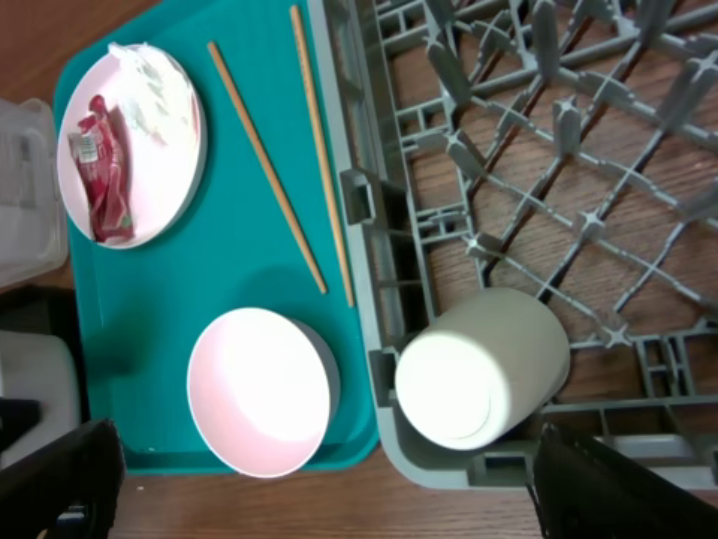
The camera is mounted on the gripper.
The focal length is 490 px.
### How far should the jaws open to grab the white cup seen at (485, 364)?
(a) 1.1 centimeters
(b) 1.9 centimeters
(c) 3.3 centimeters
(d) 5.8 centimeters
d

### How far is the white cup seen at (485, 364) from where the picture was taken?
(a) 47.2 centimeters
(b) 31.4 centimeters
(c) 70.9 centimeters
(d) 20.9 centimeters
d

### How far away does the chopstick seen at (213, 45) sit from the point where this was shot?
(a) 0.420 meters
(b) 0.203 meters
a

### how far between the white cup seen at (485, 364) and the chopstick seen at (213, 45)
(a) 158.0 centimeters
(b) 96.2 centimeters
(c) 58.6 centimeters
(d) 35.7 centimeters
d

